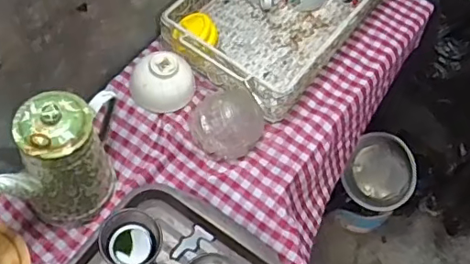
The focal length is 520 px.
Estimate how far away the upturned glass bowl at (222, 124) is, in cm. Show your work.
Endpoints: (189, 123), (265, 123)
Physical span ≈ 11.9 cm
Span in pixels = 265 - 189 = 76 px
Depth = focal length * physical span / span in pixels = 520 * 11.9 / 76 = 81.4 cm
